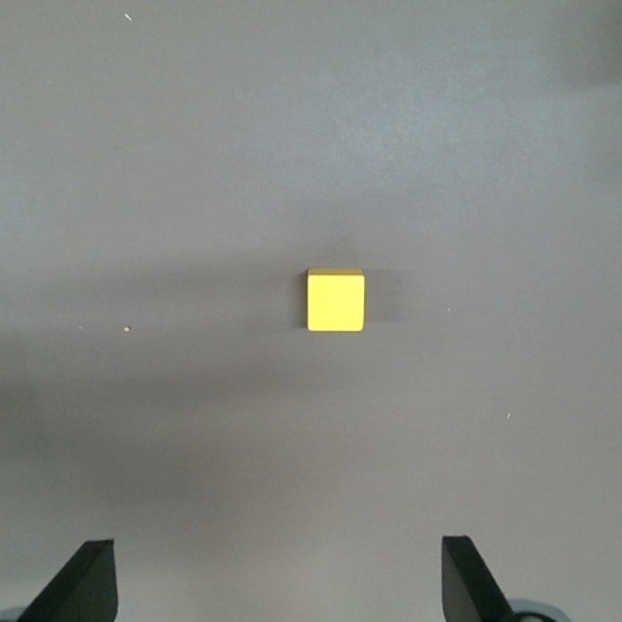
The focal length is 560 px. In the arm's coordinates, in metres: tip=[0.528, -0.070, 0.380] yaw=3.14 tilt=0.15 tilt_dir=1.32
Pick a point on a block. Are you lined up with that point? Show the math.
Block: pixel (336, 298)
Going straight down, the gripper lands at: (313, 316)
Error right in the image ≈ 0.020 m
Error up in the image ≈ 0.016 m
Image right, in the arm's axes = (cos(yaw), sin(yaw)) = (cos(3.14), sin(3.14)) = (-1.000, 0.002)
Image up, in the arm's axes = (-sin(yaw), cos(yaw)) = (-0.002, -1.000)
Move = error right × image right + error up × image up = 0.020 × (-1.000, 0.002) + 0.016 × (-0.002, -1.000) = (-0.020, -0.016) m
Goal = tip + move = (0.528, -0.070) + (-0.020, -0.016) = (0.508, -0.086) m
Distance to move = √((-0.020)² + (-0.016)²) = 0.026 m
Lined up (within 0.02 m)? 0.026 ≥ 0.02, so no
